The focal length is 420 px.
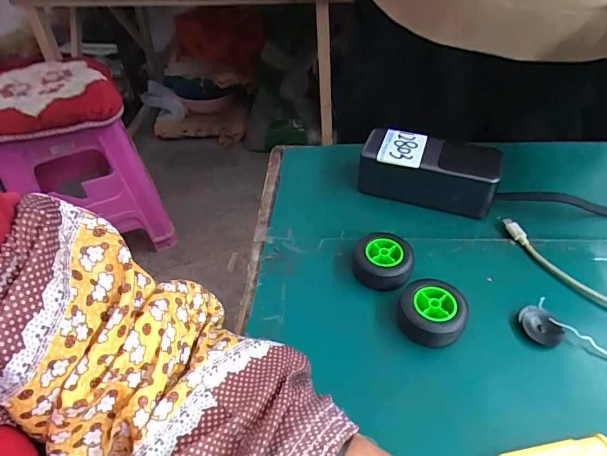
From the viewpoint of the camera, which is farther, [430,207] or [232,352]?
[430,207]

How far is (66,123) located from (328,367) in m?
0.91

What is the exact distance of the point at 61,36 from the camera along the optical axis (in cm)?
136.0

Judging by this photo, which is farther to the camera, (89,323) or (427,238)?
(427,238)

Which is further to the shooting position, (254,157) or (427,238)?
(254,157)

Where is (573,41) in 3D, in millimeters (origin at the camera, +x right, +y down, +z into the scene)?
(252, -174, 389)

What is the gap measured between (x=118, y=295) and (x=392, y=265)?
20.9 centimetres

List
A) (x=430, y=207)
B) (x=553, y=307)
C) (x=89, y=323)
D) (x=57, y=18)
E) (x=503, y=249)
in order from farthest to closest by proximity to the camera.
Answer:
(x=57, y=18) > (x=430, y=207) > (x=503, y=249) > (x=553, y=307) > (x=89, y=323)

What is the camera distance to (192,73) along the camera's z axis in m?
1.30

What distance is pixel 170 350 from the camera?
20.9cm

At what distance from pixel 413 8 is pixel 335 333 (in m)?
0.34

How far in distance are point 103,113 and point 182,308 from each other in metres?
0.87

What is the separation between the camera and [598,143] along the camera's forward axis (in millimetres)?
473

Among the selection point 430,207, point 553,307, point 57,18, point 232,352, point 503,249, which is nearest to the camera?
point 232,352

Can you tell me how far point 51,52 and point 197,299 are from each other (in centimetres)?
126.8

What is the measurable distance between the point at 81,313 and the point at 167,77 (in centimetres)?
143.1

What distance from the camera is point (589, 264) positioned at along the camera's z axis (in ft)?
1.17

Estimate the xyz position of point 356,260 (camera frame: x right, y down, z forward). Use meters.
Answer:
(0.044, 0.027, 0.345)

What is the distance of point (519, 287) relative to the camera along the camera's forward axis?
13.24 inches

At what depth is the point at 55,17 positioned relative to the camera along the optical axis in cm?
133.6

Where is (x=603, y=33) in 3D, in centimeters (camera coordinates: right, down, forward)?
(28.6, -18.6, 39.7)

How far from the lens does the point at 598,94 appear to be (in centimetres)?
43.7

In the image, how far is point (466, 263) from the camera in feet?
1.18
